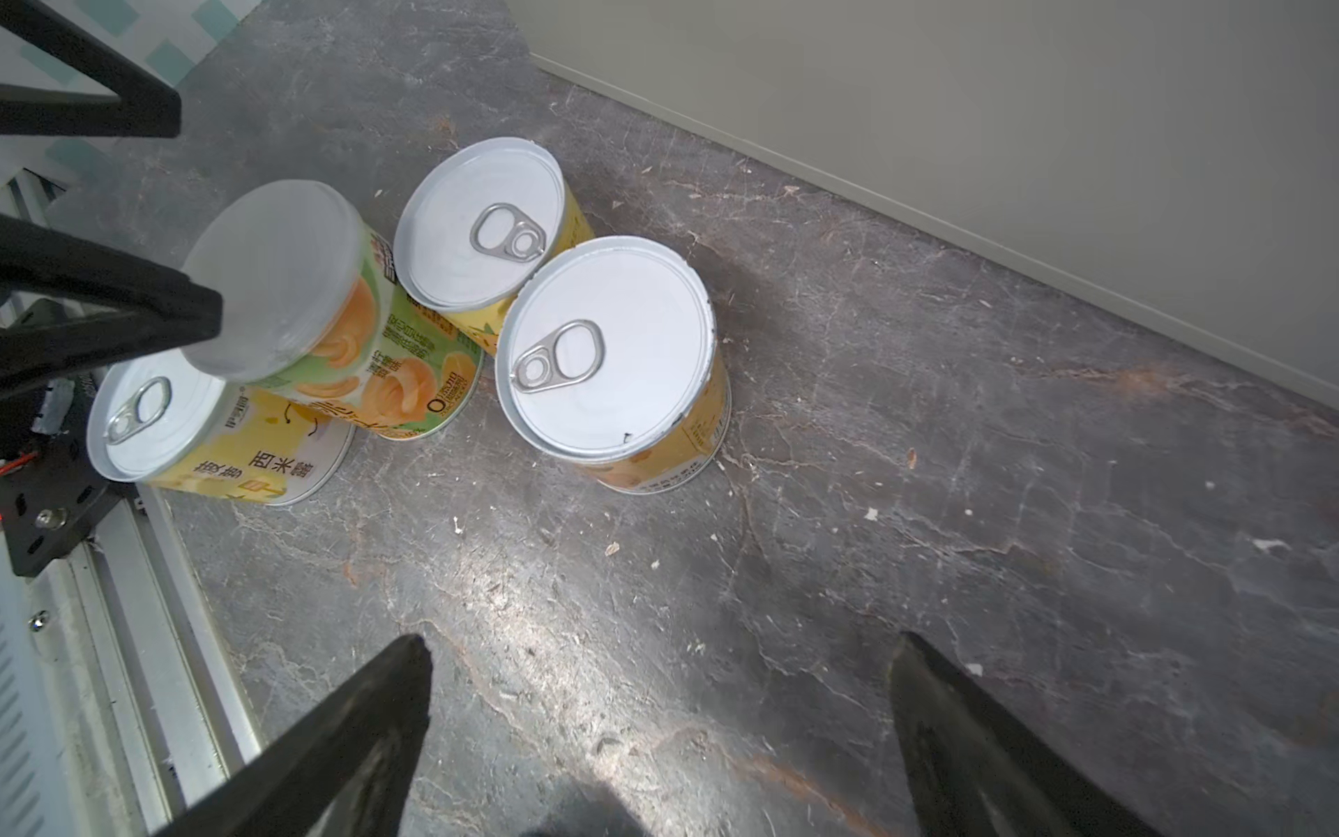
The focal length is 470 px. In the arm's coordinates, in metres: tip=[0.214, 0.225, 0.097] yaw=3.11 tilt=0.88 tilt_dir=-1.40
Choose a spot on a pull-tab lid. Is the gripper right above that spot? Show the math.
Pull-tab lid: pixel (611, 312)
Going straight down, the gripper lands at: (709, 637)
Offset right in the picture ~ -0.020 m
Offset up in the picture ~ 0.096 m
Picture right, in the arm's axes = (cos(yaw), sin(yaw)) = (cos(3.11), sin(3.11)) = (-1.000, 0.032)
Picture up, in the arm's axes = (-sin(yaw), cos(yaw)) = (-0.032, -1.000)
Move = offset right * picture right + offset up * picture up = -0.020 * (-1.000, 0.032) + 0.096 * (-0.032, -1.000) = (0.017, -0.097) m
New position = tip + move = (0.214, 0.225) + (0.017, -0.097) = (0.231, 0.128) m
Length of the move = sqrt(0.017**2 + (-0.097)**2) = 0.098 m
Lined up (within 0.02 m)? 0.098 >= 0.02, so no
